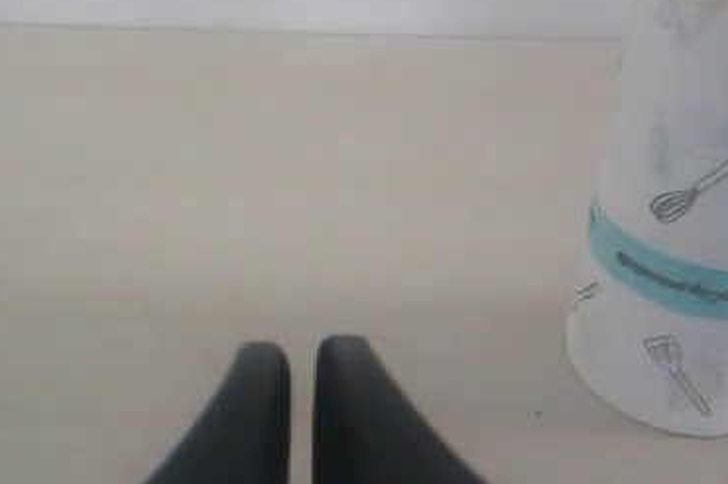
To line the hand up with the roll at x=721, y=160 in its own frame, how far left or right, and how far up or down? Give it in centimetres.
right: 13.2 centimetres; down: 2.7 centimetres
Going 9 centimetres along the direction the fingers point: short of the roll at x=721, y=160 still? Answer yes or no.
yes
